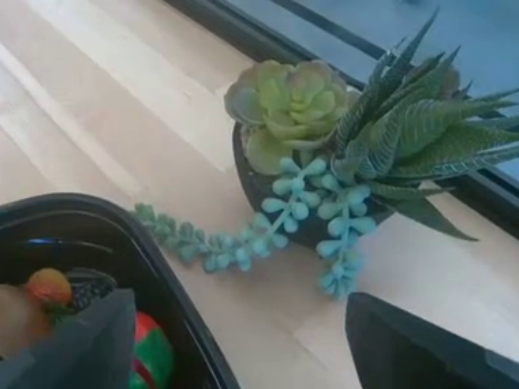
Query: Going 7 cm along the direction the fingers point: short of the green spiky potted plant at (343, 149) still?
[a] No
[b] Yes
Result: b
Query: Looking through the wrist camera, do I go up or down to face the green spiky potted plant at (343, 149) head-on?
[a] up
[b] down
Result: a
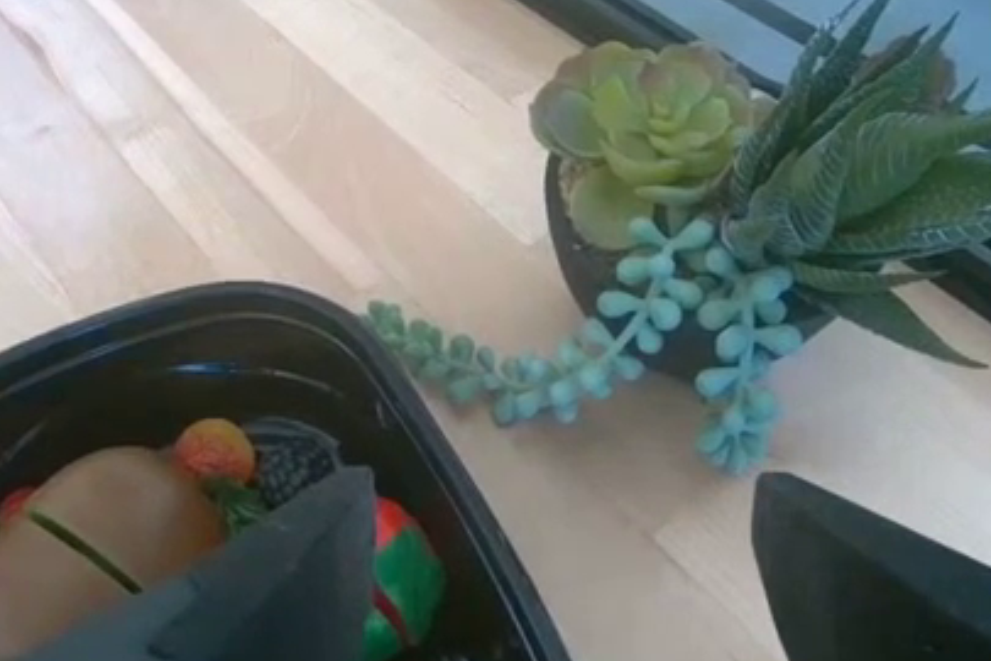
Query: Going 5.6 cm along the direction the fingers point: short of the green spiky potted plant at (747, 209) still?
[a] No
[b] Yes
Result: b
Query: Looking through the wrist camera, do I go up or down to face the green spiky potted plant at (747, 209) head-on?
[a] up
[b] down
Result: a
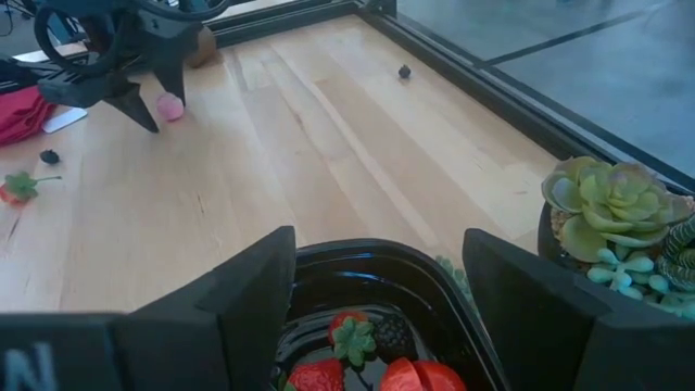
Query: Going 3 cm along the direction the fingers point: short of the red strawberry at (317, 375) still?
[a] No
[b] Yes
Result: b
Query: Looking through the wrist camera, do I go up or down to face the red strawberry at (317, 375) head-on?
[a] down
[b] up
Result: a
